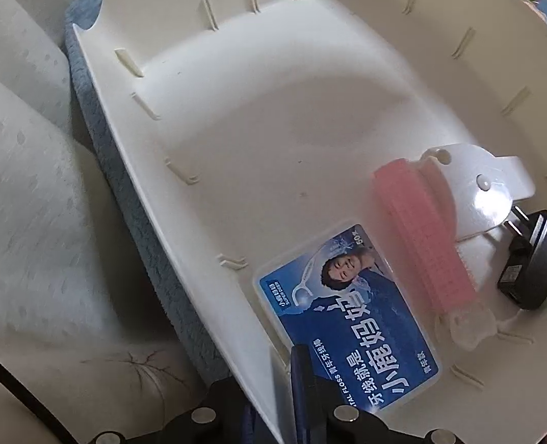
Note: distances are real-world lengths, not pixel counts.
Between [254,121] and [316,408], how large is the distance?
463 millimetres

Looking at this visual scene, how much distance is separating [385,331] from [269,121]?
0.35 meters

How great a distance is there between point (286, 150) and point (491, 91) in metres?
0.41

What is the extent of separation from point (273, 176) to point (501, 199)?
338mm

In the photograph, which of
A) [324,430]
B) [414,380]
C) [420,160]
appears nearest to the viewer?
[324,430]

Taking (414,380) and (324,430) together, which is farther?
(414,380)

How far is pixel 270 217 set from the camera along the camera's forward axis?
44.3 centimetres

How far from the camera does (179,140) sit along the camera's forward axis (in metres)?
0.49

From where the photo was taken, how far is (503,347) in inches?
12.61

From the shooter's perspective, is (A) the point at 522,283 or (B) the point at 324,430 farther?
(A) the point at 522,283

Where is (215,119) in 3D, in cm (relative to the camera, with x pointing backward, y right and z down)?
(-49.7, -9.5, -17.3)

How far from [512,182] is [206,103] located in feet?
1.66

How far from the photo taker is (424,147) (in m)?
0.44

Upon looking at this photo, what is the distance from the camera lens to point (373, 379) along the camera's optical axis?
0.29 metres

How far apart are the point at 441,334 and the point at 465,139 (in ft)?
1.04

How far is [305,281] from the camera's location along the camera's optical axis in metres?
0.33

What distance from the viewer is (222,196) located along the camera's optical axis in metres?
0.46

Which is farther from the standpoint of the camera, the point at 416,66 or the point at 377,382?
the point at 416,66

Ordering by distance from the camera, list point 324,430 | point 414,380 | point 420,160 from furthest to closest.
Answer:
1. point 420,160
2. point 414,380
3. point 324,430

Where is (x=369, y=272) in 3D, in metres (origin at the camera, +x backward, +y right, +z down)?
(-0.321, 0.103, 0.052)

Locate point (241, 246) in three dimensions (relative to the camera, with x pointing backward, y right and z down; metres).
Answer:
(-0.436, -0.045, 0.033)

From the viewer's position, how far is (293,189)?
450mm

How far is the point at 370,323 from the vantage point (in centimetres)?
30.7
